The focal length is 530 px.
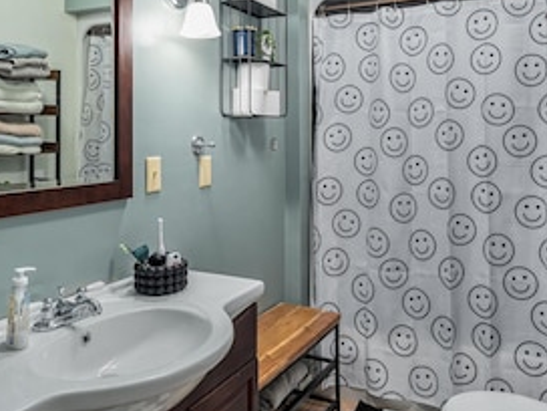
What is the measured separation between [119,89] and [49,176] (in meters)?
0.36

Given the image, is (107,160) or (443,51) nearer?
(107,160)

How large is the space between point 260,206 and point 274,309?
496mm

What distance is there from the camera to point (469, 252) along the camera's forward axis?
2.37m

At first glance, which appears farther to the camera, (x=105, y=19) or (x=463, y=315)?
(x=463, y=315)

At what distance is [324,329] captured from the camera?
7.77 feet

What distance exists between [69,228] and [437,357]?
174 centimetres

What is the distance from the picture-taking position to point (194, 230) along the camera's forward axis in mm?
2087

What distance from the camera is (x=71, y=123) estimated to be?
1525mm

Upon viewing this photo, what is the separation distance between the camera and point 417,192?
2444 millimetres

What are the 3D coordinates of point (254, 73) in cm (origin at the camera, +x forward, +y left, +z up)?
(222, 8, 57)

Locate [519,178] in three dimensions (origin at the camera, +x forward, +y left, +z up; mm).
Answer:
(2227, -1062, 125)

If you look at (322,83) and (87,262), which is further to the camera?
(322,83)

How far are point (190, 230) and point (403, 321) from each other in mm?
1140

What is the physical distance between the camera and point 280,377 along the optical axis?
2.30 m

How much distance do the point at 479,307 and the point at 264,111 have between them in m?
1.28

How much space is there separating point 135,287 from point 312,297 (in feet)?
4.19

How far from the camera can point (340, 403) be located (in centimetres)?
269

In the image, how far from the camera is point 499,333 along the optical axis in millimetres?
2359

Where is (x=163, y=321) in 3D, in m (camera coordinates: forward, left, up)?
(1.54, 0.30, -0.31)

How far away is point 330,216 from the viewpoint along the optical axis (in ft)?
8.73
